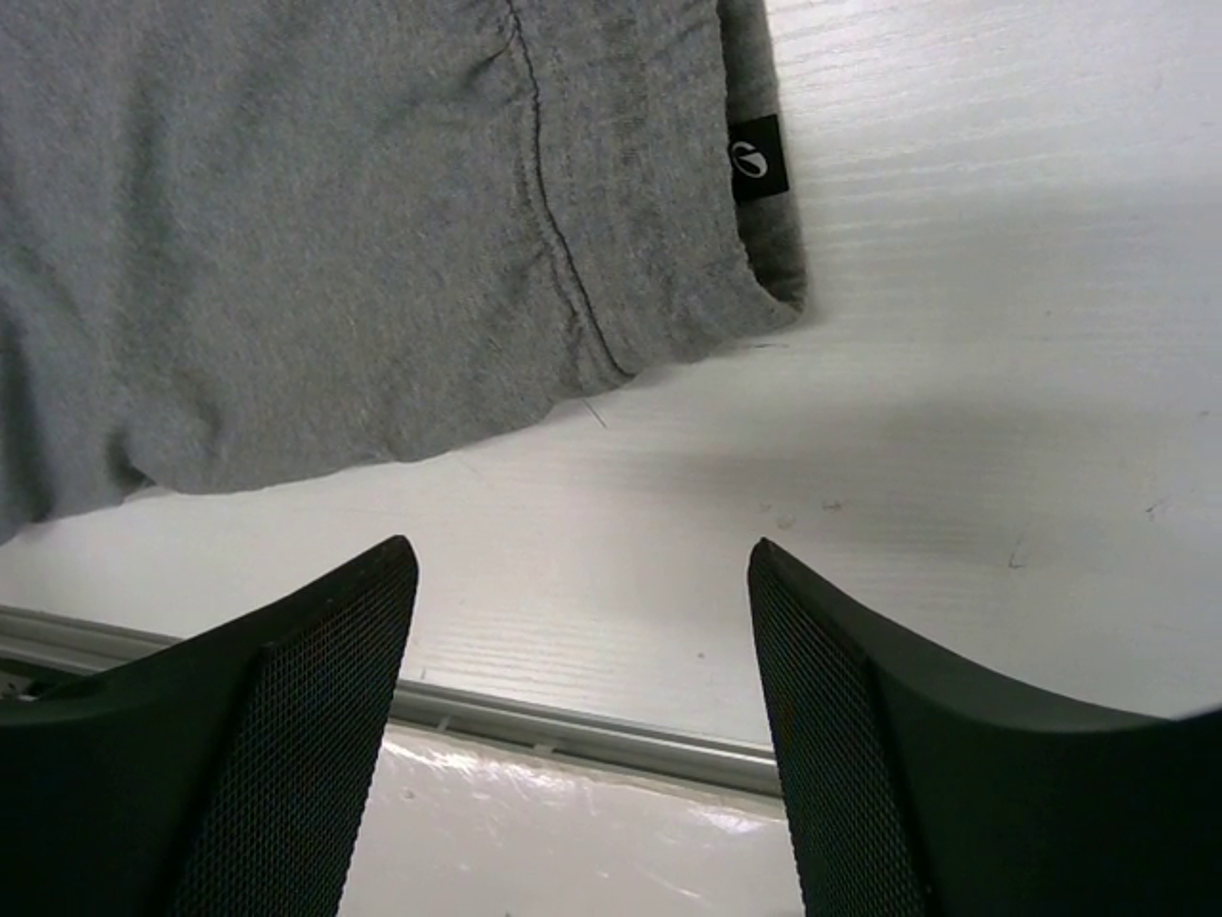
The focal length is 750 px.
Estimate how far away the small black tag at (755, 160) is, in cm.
16.3
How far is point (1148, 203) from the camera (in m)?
0.154
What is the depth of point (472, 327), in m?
0.194
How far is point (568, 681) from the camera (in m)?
0.303
